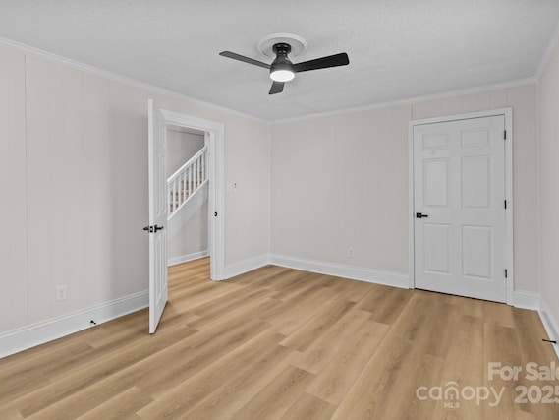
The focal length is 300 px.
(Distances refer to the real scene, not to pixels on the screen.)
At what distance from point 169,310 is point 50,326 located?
1.05 m

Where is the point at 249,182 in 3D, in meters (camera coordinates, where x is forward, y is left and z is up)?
(4.95, 0.50, 0.45)

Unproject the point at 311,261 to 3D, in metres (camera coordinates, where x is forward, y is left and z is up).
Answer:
(4.94, -0.52, -0.83)

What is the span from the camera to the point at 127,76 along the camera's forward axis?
314 cm

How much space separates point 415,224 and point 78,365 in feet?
12.7

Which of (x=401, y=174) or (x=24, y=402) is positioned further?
(x=401, y=174)

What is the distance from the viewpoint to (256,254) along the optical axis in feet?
16.8

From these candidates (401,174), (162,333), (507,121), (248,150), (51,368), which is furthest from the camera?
(248,150)

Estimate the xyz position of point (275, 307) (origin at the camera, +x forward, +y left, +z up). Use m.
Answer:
(3.43, 0.04, -1.09)

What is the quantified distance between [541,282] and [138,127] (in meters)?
4.60

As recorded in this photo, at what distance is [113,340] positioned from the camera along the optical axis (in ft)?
8.72

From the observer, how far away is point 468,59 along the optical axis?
280cm

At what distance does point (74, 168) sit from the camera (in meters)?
2.82

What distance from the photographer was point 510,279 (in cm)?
344

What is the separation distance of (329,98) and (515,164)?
2241 mm

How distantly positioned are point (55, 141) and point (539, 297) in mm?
5042

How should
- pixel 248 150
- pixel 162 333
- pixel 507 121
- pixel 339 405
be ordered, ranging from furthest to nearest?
1. pixel 248 150
2. pixel 507 121
3. pixel 162 333
4. pixel 339 405

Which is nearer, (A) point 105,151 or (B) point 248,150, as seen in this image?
(A) point 105,151

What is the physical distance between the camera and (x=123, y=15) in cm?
205

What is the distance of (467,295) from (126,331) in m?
3.79

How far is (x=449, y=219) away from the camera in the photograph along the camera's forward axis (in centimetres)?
379

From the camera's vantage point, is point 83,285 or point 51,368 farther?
point 83,285

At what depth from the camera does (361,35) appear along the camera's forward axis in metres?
2.35
